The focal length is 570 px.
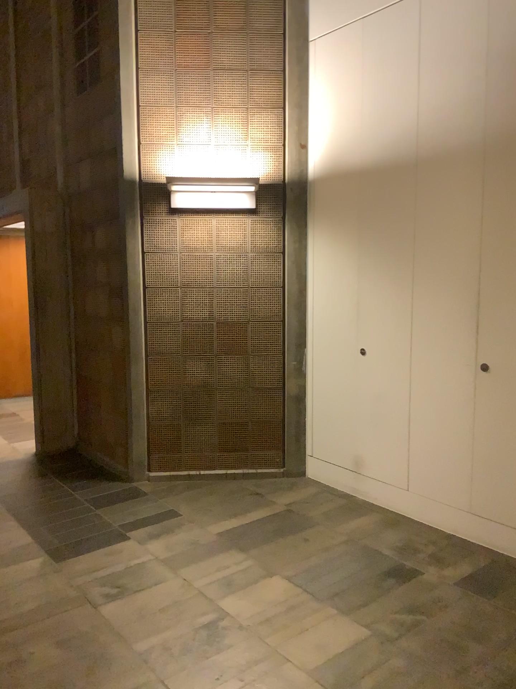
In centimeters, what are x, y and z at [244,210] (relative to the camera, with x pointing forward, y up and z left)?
(412, 92, 9)

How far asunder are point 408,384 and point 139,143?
2474mm

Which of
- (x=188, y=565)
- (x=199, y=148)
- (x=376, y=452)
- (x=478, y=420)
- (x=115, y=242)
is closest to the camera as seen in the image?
(x=188, y=565)

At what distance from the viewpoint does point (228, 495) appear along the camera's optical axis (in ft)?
13.1

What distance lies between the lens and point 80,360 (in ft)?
16.1

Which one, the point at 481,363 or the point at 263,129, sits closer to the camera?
the point at 481,363

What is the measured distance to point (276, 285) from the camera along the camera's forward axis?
4227 millimetres

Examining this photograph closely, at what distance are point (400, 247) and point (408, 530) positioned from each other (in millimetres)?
1716

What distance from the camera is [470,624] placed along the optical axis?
2494 millimetres

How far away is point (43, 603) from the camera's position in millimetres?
2662

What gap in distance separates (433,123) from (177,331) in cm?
219

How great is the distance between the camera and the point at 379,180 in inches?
144

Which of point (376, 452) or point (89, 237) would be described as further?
point (89, 237)

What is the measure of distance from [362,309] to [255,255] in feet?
2.97

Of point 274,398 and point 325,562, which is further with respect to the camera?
point 274,398

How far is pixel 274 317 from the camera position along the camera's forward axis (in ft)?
13.9

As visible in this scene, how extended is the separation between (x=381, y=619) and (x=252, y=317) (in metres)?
2.28

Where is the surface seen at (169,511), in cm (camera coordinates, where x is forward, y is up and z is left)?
(370, -113, 57)

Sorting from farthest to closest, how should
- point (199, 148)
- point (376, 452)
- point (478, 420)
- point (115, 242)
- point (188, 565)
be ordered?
1. point (115, 242)
2. point (199, 148)
3. point (376, 452)
4. point (478, 420)
5. point (188, 565)

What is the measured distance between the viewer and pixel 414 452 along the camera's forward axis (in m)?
3.58

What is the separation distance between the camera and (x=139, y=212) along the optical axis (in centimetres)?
409

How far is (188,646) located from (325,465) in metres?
2.02

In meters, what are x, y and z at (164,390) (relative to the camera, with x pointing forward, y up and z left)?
(4.25, -0.40, 0.69)
